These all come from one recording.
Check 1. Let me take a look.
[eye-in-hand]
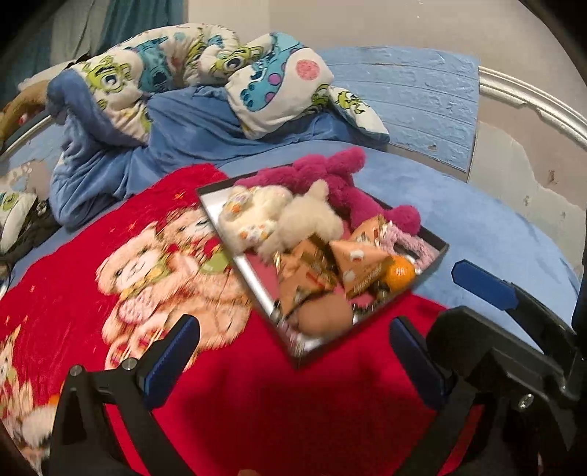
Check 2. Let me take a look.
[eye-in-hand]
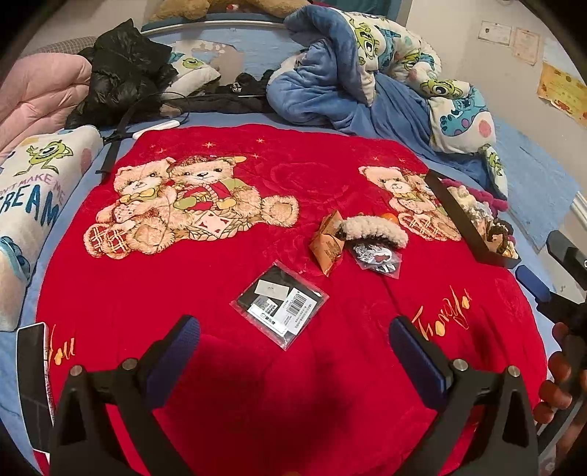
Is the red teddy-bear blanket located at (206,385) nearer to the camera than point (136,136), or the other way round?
It's the red teddy-bear blanket located at (206,385).

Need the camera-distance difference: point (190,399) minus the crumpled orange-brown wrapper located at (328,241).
My estimate is -11.9 cm.

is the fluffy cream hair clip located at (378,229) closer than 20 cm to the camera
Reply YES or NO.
NO

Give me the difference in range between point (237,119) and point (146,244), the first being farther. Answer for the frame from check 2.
Depth difference is 45.5 cm.

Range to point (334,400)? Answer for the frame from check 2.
About 17.1 cm.

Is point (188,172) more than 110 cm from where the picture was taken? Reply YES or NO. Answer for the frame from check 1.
NO

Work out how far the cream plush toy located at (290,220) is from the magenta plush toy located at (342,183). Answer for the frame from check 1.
Estimated: 10.4 cm.

